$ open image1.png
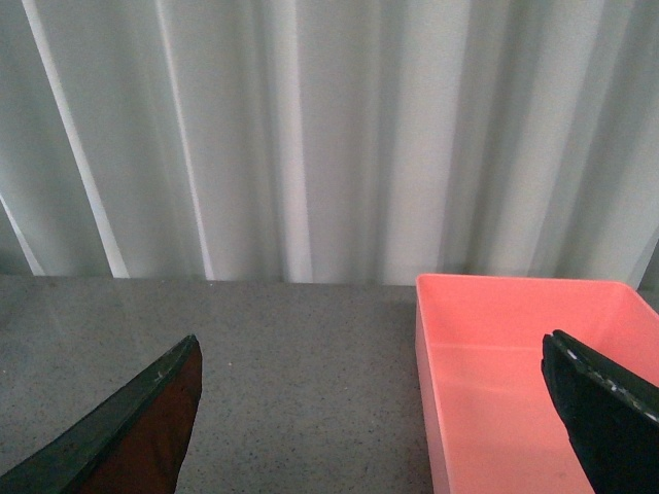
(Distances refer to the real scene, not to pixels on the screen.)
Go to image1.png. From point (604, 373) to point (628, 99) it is 0.580 metres.
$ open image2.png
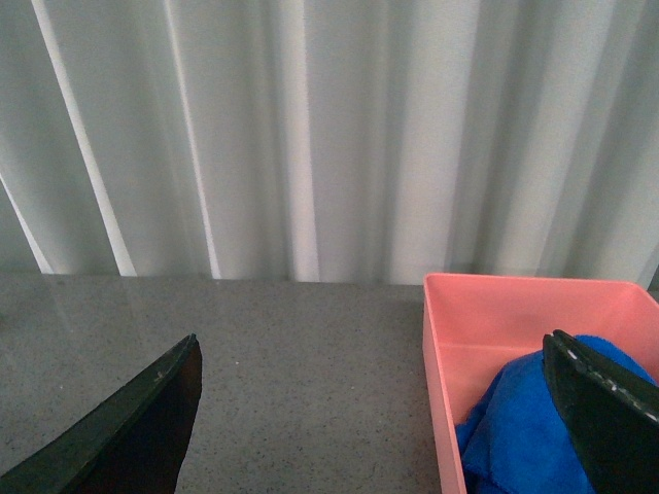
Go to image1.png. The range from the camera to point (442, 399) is 0.452 metres.
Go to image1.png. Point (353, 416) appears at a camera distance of 0.439 metres.
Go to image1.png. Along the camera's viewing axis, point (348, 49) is 0.508 metres out.
